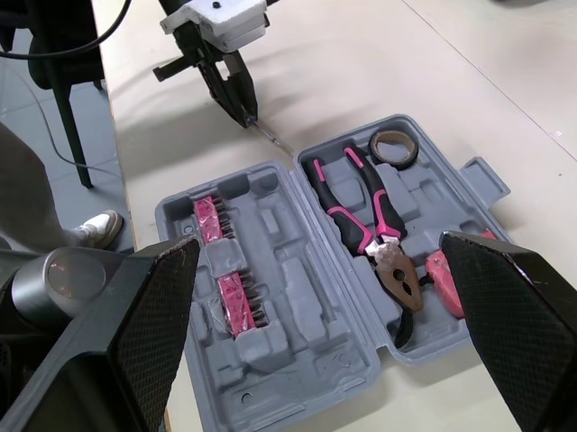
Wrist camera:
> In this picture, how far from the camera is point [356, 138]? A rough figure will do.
About 32 cm
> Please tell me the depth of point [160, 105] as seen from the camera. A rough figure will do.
About 41 cm
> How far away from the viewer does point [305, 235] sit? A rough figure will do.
About 29 cm
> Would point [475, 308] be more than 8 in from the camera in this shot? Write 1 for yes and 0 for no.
0
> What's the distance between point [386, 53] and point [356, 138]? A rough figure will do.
About 17 cm
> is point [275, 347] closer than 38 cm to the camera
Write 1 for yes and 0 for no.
1
